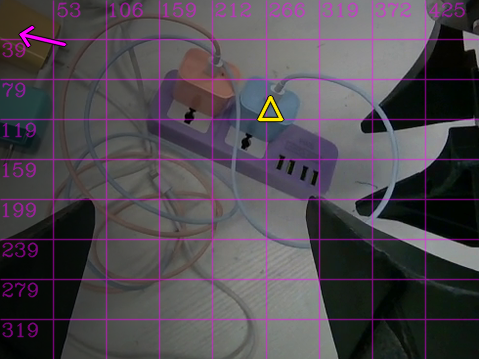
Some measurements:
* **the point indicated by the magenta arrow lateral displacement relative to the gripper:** Left: 14.0 centimeters
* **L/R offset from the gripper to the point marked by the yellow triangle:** Right: 4.2 centimeters
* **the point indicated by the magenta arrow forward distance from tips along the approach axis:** 16.6 centimeters
